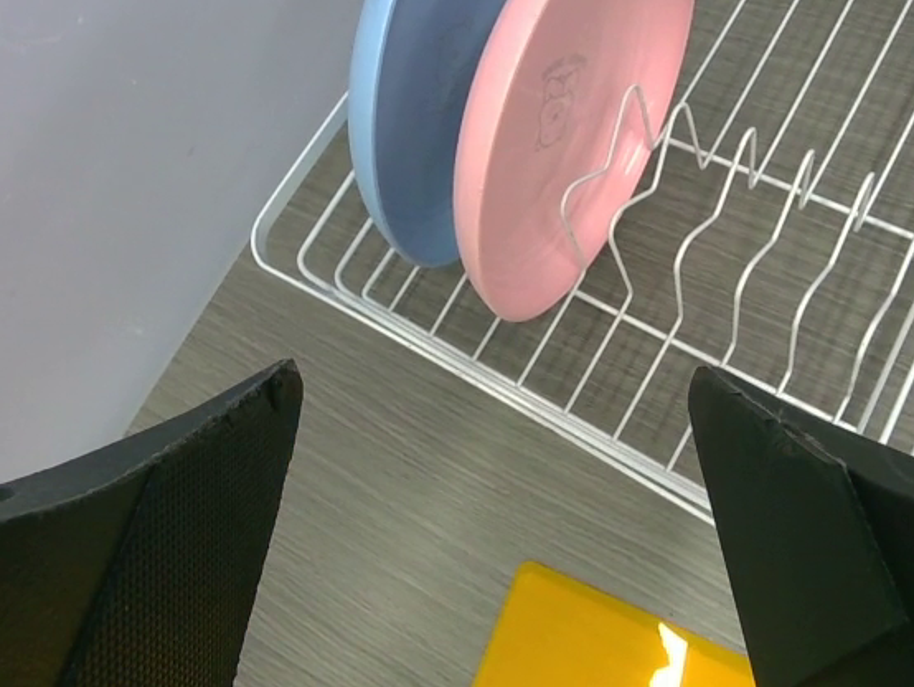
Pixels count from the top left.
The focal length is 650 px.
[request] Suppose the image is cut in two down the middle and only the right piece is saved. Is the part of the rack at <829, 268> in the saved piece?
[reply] yes
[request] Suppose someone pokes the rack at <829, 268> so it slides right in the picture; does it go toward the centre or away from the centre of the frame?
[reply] away from the centre
